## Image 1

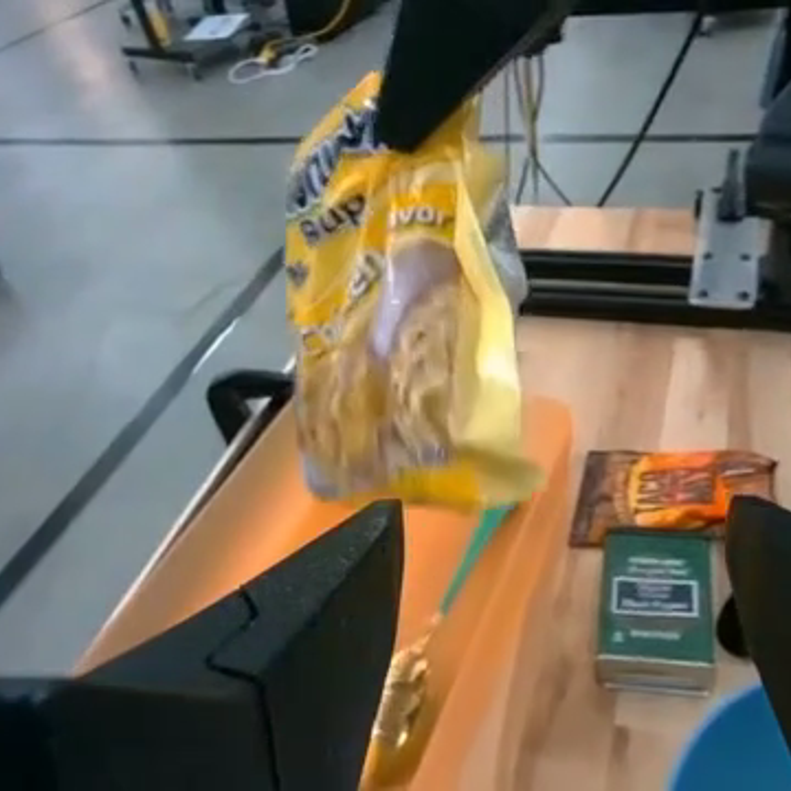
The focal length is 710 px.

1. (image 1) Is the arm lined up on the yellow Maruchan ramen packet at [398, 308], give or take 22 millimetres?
no
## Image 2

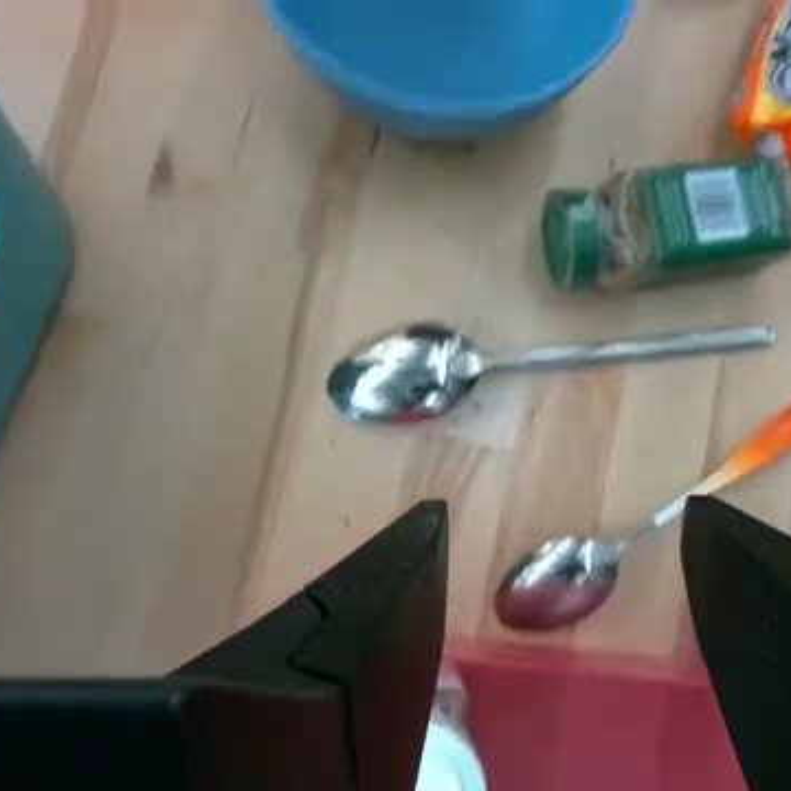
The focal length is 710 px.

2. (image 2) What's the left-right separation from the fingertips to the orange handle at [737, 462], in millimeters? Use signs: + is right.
+94
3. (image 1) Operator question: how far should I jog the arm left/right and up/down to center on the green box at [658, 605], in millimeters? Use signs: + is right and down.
(+69, +169)
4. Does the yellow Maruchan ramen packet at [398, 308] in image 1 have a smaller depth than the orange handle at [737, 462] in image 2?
yes
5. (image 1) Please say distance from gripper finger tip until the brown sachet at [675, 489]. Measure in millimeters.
341
